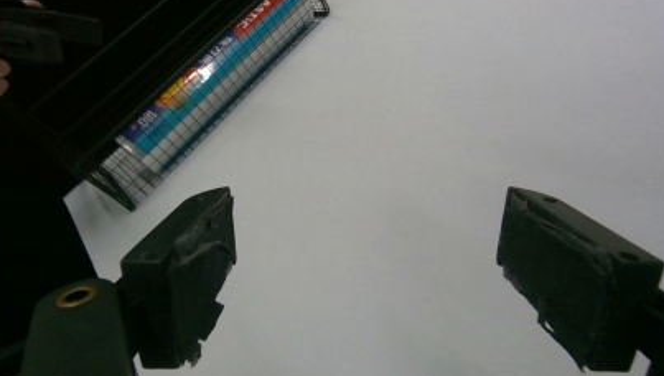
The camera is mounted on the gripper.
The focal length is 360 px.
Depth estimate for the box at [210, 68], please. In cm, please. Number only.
42.2
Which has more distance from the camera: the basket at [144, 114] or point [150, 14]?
point [150, 14]
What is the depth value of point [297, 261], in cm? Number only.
26.4
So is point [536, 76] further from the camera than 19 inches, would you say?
nope
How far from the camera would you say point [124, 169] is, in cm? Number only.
39.7
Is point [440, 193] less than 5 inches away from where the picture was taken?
nope
